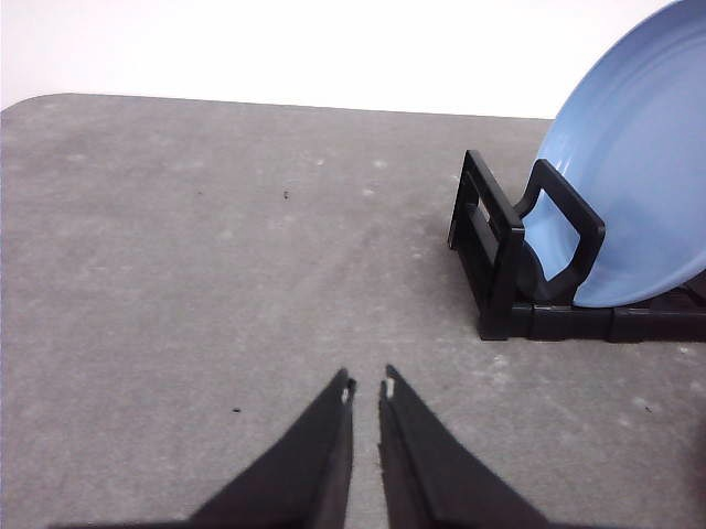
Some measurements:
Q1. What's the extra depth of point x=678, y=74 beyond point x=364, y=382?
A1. 49 mm

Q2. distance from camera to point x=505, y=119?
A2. 719 mm

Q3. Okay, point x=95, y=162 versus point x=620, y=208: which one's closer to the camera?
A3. point x=620, y=208

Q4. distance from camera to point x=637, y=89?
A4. 356 mm

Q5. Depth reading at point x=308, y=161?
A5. 537 mm

